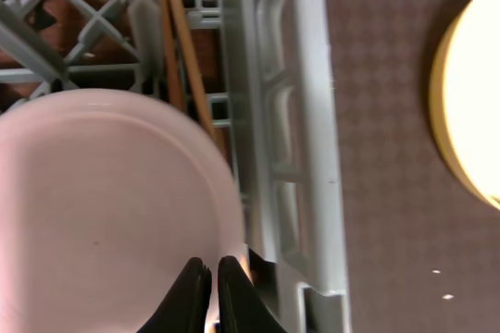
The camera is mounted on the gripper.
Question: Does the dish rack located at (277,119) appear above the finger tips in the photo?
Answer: yes

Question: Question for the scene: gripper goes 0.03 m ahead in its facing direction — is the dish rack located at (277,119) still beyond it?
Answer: yes

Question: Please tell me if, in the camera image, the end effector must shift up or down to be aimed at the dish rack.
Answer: up

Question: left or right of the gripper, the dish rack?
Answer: right

